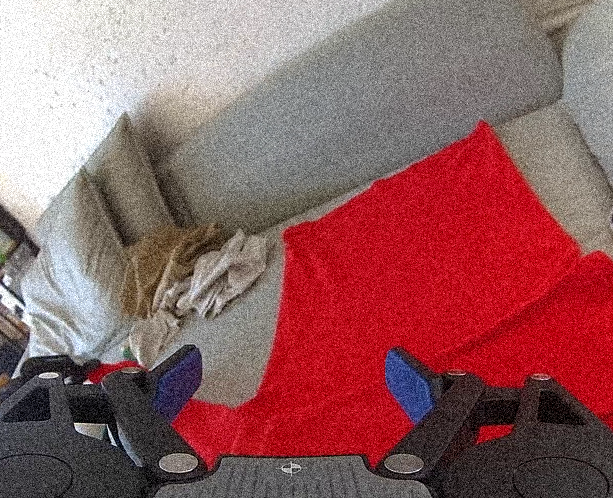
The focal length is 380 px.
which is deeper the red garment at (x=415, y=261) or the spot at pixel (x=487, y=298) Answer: red garment at (x=415, y=261)
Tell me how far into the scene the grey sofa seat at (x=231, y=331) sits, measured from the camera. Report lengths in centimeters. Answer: 58.9
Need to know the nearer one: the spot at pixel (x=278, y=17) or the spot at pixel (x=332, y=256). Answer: spot at pixel (x=332, y=256)
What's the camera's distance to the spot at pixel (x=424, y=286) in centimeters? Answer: 40.5
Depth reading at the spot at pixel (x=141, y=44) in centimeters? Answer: 79.4
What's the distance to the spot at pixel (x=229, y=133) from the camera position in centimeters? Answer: 80.1
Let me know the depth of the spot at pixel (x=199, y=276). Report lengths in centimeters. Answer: 71.8
